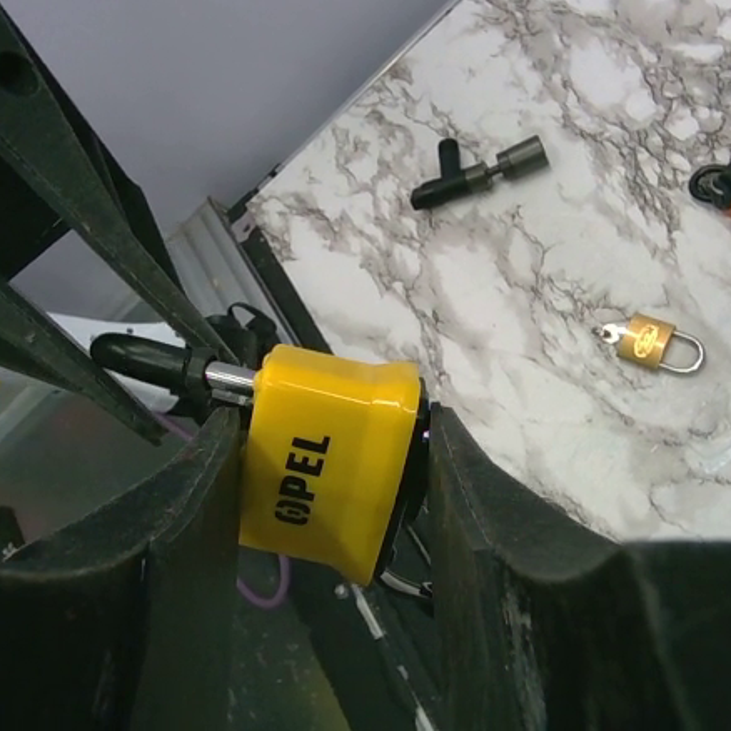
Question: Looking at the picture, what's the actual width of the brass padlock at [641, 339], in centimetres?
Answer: 3.5 cm

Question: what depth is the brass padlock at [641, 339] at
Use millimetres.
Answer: 484 mm

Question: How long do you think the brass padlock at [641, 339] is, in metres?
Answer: 0.077 m

